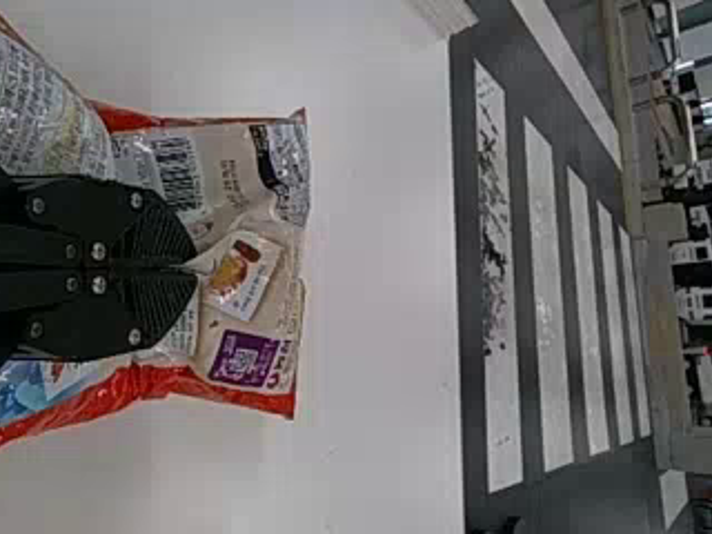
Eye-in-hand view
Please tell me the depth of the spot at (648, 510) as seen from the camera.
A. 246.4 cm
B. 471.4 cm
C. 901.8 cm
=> B
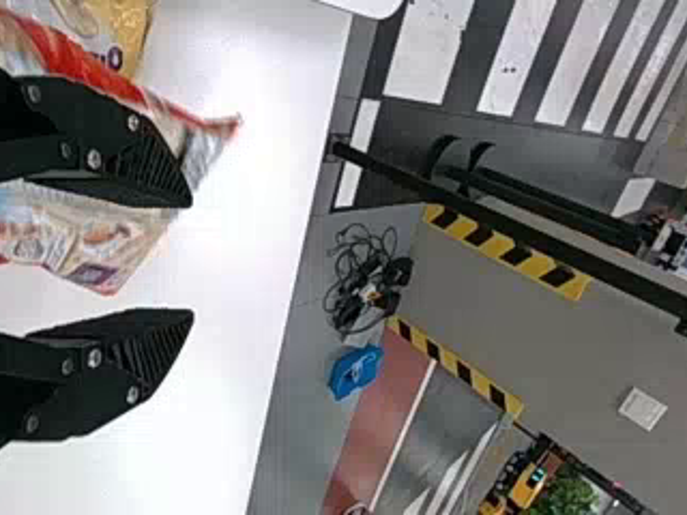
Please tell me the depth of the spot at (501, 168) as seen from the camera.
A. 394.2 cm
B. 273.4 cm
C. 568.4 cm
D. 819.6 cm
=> B
